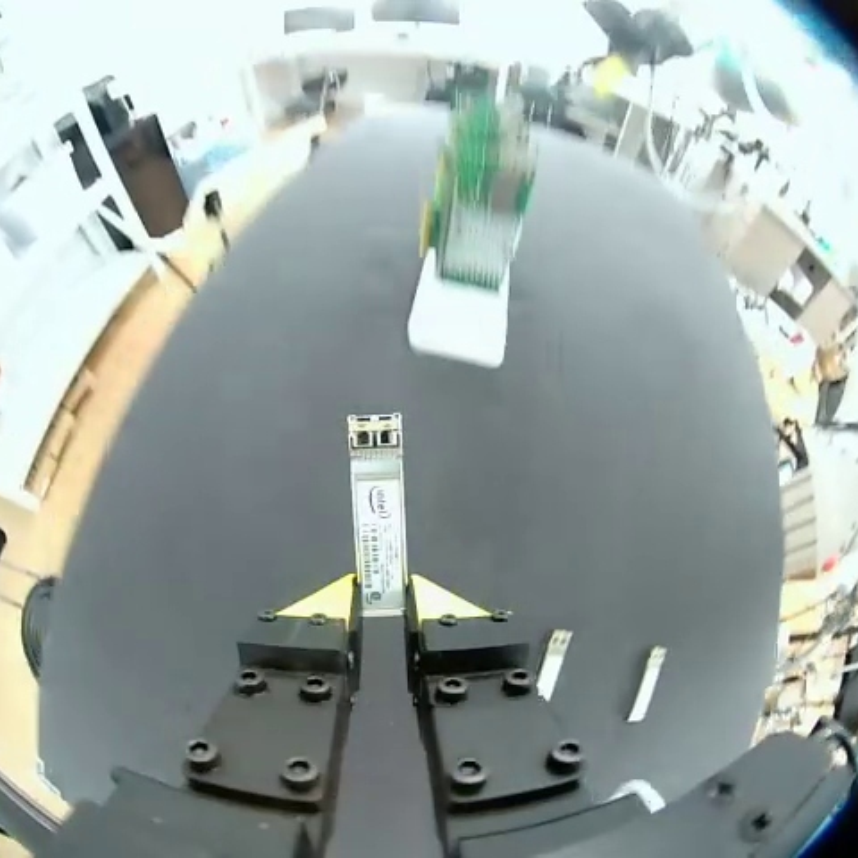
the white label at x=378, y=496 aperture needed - 1.3 centimeters
